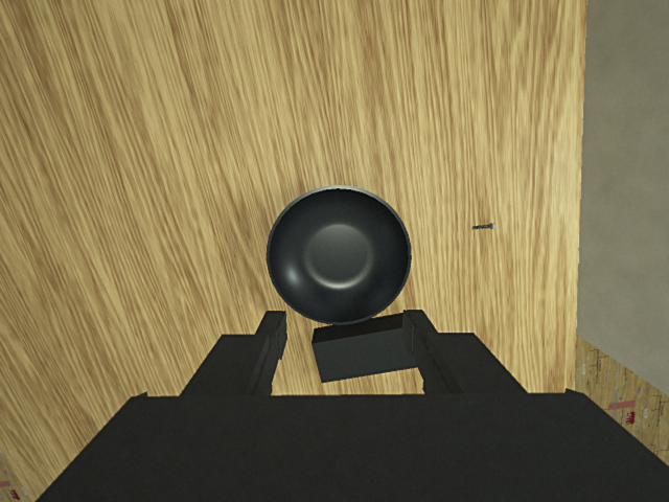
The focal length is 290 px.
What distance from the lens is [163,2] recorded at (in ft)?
0.819

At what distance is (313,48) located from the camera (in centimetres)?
25.6

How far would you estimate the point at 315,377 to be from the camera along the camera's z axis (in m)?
0.344

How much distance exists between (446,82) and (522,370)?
0.326 meters

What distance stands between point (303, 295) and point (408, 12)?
0.905 feet

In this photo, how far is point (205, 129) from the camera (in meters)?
0.275

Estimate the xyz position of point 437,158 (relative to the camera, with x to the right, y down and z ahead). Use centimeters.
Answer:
(10.0, -9.0, 27.8)

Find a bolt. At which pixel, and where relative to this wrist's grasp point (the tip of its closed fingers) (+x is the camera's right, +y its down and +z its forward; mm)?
(485, 226), offset (147, -67, 123)

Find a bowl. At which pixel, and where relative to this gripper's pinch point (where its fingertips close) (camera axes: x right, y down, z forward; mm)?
(339, 254), offset (-1, -39, 134)

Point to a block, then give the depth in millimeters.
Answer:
[361,348], 297 millimeters

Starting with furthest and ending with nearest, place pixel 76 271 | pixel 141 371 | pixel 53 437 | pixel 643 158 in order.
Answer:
pixel 643 158 > pixel 53 437 > pixel 141 371 > pixel 76 271

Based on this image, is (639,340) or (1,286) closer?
(1,286)

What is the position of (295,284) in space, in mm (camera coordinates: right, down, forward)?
(-41, 35, 298)

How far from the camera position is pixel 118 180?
0.949 feet

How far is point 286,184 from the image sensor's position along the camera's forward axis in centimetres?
28.7

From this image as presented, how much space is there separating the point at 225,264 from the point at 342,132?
7.19 inches

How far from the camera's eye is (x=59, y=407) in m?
0.363

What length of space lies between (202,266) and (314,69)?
0.742 ft

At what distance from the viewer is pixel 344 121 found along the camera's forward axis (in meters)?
0.271

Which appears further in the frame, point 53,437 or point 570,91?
point 53,437
